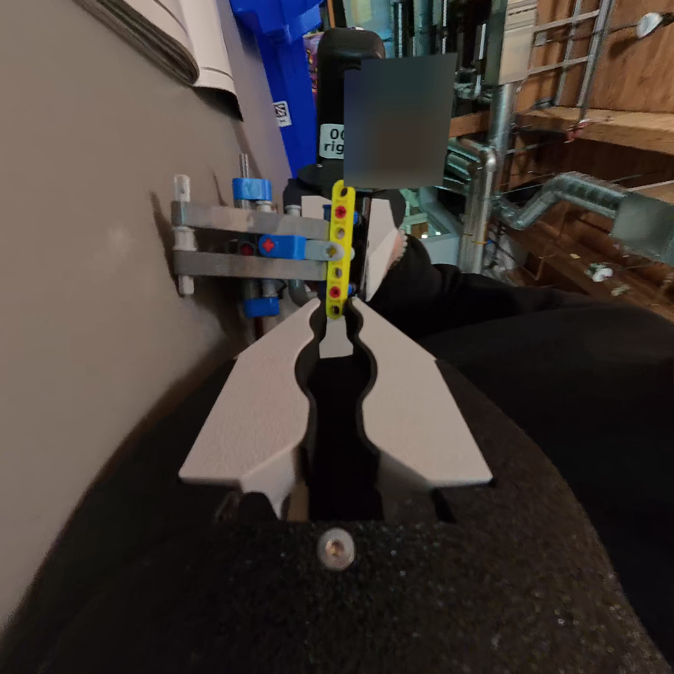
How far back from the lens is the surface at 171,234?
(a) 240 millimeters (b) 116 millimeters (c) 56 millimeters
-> b
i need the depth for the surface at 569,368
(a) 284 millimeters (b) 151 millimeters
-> a
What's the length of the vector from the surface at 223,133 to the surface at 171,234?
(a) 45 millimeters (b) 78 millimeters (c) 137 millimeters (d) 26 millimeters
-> c
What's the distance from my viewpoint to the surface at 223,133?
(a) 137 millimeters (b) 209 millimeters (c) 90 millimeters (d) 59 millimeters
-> b
